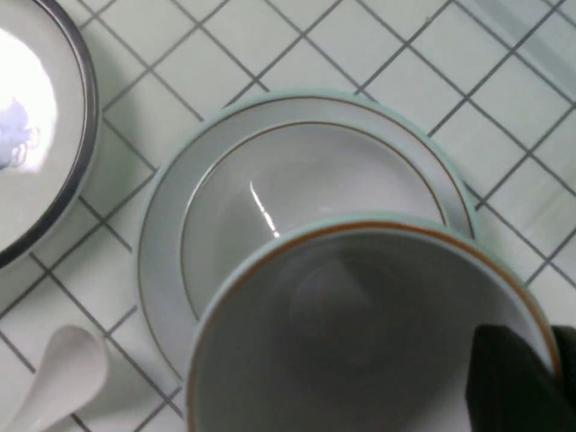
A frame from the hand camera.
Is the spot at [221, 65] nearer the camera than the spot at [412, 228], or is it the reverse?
spot at [412, 228]

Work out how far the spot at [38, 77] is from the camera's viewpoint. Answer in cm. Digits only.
32.2

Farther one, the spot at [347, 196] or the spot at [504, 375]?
spot at [347, 196]

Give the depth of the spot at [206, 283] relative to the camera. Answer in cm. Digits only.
27.4

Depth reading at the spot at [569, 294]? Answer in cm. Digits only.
29.5

